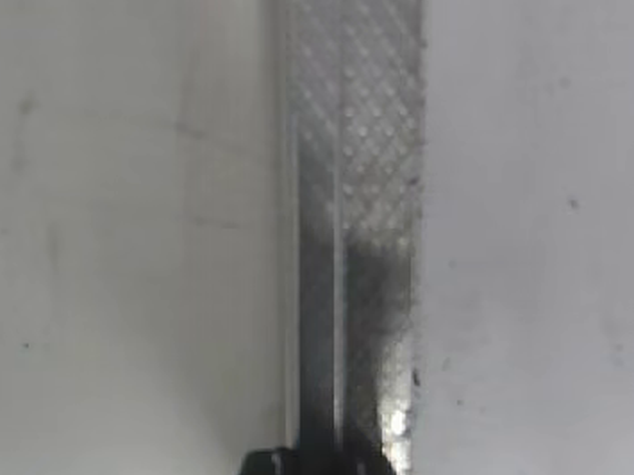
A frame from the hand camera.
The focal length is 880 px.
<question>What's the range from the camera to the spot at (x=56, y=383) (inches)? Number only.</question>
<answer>4.5</answer>
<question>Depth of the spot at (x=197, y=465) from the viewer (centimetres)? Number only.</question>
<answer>11.8</answer>
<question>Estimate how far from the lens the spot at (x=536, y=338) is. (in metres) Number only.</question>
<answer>0.120</answer>
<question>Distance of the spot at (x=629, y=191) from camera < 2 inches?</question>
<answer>no</answer>
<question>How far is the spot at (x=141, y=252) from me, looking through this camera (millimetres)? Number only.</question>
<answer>111</answer>
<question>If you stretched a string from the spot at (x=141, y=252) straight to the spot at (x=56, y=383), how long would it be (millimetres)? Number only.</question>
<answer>21</answer>
